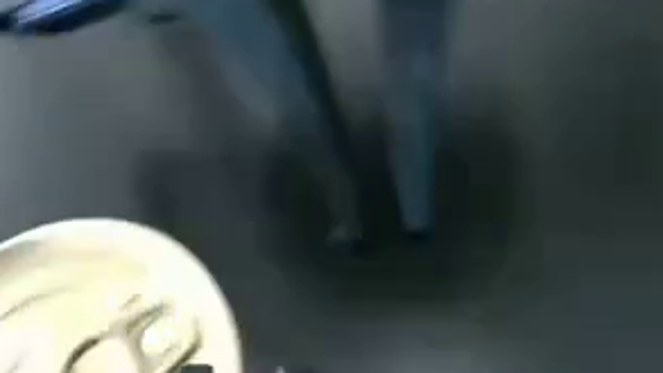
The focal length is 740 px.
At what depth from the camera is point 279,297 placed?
0.614ft

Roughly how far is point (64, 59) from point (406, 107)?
141 millimetres

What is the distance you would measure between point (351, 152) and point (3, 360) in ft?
0.331

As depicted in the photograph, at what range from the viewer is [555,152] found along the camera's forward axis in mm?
196

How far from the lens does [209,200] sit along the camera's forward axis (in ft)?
0.690

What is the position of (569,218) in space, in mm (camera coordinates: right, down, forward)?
(54, 8, 185)

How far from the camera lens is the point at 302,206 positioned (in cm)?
20.2

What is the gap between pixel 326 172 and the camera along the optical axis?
19.2 centimetres

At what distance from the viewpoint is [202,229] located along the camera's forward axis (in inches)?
8.06

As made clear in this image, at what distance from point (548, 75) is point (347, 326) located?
87 mm

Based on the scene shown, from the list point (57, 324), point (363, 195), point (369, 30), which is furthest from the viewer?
point (369, 30)

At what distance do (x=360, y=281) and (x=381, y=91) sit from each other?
6.1cm

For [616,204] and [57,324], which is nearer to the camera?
[57,324]

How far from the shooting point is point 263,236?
0.199 meters

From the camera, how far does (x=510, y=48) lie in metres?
0.219

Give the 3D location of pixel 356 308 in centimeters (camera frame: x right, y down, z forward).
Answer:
(0.5, 3.0, 18.1)

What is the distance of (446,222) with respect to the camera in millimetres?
190

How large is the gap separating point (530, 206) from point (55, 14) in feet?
0.415

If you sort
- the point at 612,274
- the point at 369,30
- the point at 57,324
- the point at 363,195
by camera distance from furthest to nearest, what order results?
the point at 369,30
the point at 363,195
the point at 612,274
the point at 57,324

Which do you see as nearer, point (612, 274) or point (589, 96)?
point (612, 274)

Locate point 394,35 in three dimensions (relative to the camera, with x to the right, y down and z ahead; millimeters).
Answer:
(13, -34, 180)

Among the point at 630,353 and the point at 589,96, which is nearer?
the point at 630,353

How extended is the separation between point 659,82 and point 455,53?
2.00 inches
